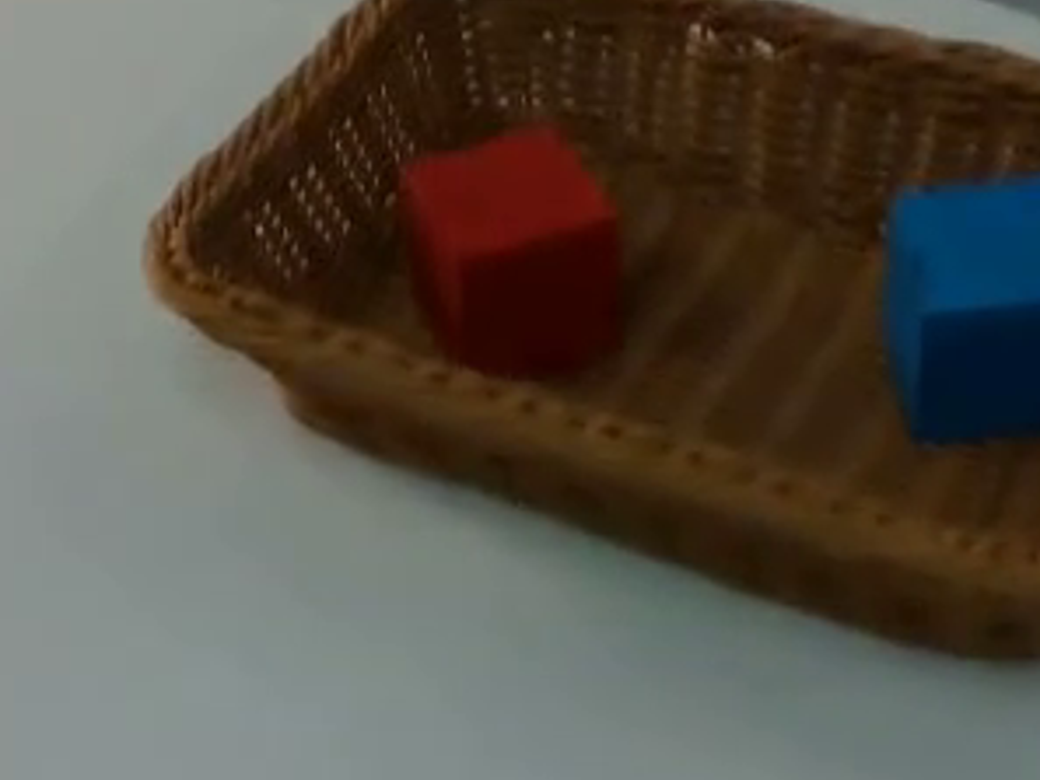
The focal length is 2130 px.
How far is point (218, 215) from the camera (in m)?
0.597
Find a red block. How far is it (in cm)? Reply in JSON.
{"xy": [505, 222], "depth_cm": 58.5}
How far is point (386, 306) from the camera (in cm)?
64.3
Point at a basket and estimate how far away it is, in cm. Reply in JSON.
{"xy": [754, 127], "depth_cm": 65.5}
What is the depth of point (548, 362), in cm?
61.6
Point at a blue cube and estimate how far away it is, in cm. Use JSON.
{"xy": [996, 285], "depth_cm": 55.5}
